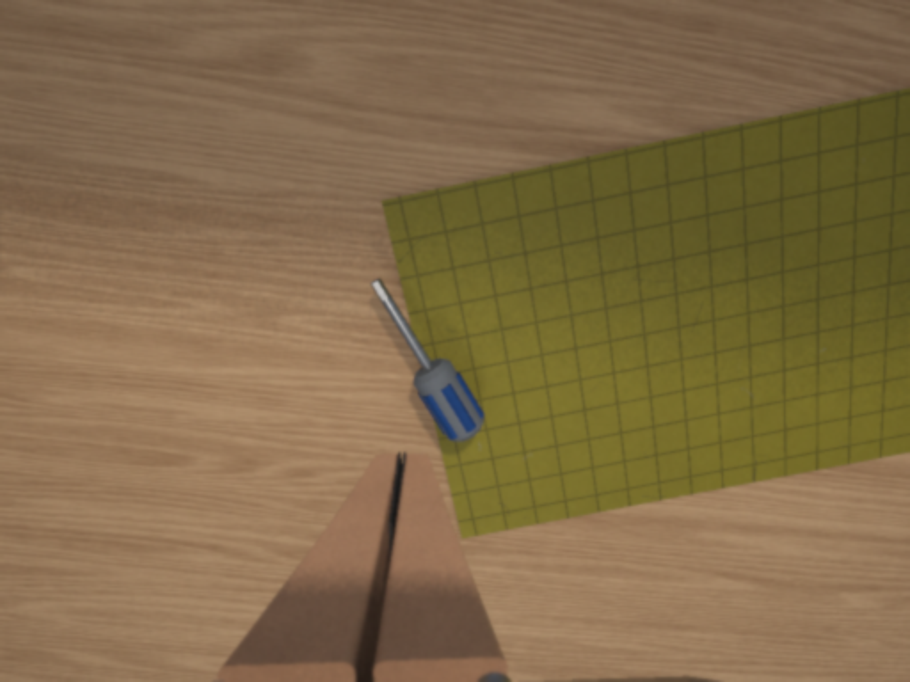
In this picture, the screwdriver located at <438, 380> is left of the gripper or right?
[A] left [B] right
B
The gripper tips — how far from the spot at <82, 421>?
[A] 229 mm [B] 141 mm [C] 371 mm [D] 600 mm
A
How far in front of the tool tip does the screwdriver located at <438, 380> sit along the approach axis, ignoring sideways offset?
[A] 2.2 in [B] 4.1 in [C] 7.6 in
B
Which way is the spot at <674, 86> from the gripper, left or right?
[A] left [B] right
B
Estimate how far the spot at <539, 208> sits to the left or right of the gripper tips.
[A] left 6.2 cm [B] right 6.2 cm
B
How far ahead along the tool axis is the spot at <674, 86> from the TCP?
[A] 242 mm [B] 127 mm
B
